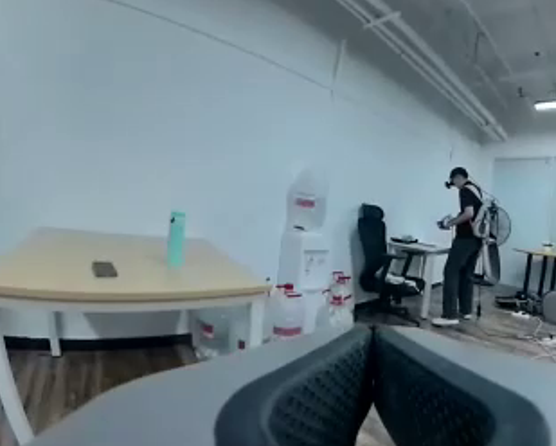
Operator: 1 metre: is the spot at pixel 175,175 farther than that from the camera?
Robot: Yes
